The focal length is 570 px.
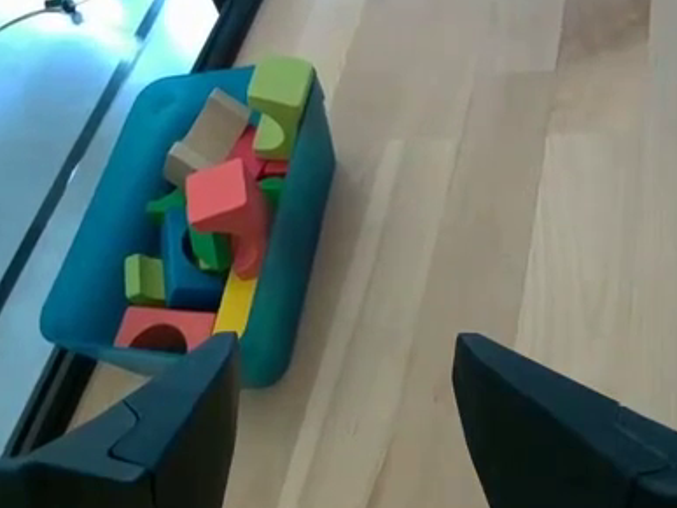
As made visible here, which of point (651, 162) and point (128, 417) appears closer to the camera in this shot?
point (128, 417)

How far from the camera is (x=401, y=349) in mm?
296

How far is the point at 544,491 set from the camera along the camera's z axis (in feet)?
0.250

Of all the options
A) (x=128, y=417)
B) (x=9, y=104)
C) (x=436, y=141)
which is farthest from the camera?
(x=9, y=104)

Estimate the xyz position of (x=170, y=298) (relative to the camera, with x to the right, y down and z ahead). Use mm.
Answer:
(-97, 26, 317)

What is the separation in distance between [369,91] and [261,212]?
0.541 ft

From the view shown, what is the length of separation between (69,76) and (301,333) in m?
2.277

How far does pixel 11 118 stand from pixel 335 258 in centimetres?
230.5

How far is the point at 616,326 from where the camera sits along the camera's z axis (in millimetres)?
272

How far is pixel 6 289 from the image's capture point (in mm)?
1673

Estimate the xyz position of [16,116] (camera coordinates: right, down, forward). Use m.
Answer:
(-1.290, -0.552, 2.150)

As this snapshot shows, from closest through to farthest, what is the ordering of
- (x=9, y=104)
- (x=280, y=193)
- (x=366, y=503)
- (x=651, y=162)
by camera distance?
(x=366, y=503), (x=280, y=193), (x=651, y=162), (x=9, y=104)

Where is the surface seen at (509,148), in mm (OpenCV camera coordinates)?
(98, -61, 339)

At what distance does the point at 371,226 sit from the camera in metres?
0.339

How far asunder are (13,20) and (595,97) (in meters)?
3.002

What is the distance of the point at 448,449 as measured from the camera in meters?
0.265

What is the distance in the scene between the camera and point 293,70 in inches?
11.73

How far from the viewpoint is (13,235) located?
179.1cm

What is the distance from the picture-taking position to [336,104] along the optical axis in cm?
39.8

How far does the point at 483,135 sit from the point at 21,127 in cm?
223.7

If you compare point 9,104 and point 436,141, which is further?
point 9,104

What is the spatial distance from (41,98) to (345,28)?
2.133 metres

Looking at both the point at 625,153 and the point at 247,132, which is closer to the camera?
the point at 625,153
